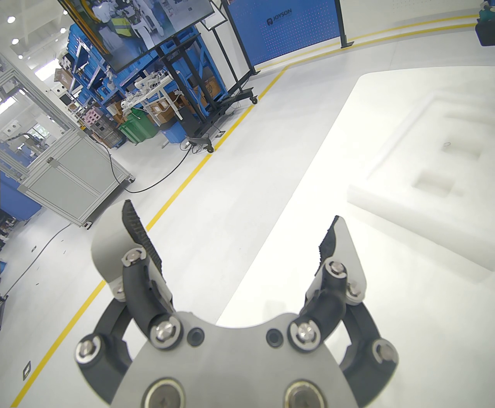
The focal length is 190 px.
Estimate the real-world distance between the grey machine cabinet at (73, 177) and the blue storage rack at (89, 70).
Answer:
Straight-line distance, the grey machine cabinet at (73, 177) to the blue storage rack at (89, 70): 2460 mm.
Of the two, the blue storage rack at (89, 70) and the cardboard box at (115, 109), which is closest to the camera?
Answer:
Between the blue storage rack at (89, 70) and the cardboard box at (115, 109), the one closer to the camera is the blue storage rack.
